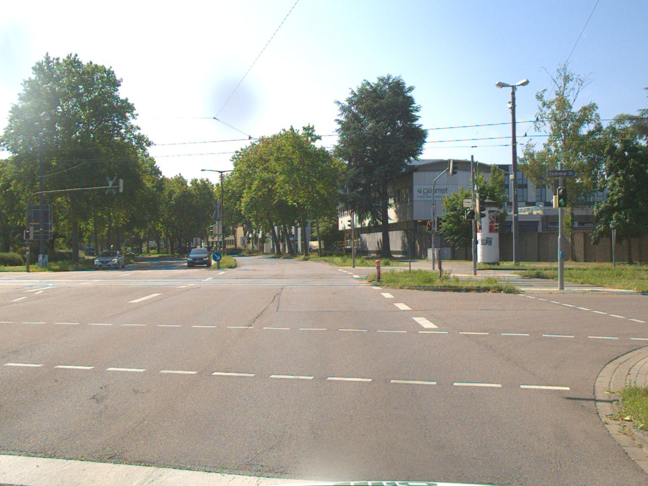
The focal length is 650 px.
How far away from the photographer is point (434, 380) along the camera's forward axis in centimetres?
730

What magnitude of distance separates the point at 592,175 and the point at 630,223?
14.3 ft

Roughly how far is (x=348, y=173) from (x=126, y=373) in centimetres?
5761

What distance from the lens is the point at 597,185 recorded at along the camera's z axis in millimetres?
43692

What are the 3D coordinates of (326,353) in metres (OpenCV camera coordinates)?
(0.04, 1.46, 9.05)

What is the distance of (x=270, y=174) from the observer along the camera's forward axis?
249ft

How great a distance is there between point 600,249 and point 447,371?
45255mm

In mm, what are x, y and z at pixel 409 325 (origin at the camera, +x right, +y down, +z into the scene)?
(1603, 1468, 12230)

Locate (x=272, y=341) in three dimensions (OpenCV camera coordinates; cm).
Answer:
(-80, 146, 1024)

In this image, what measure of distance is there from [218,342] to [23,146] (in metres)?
55.8

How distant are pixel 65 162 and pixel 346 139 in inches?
1055

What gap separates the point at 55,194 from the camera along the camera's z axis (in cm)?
5597

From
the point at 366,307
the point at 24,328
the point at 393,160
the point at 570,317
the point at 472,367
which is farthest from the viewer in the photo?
the point at 393,160

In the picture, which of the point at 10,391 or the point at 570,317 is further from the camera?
the point at 570,317

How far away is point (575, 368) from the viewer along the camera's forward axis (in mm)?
7815

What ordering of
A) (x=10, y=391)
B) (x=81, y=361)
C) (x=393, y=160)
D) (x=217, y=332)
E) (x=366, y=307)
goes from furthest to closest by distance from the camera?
(x=393, y=160) → (x=366, y=307) → (x=217, y=332) → (x=81, y=361) → (x=10, y=391)

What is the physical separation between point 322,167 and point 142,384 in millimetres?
56742

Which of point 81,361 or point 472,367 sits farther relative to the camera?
point 81,361

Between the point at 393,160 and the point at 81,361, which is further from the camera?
the point at 393,160

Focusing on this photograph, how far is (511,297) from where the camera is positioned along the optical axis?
55.8 ft

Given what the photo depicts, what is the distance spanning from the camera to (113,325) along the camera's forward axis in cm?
1250

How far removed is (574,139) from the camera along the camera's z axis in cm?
4722

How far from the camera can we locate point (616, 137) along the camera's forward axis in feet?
149
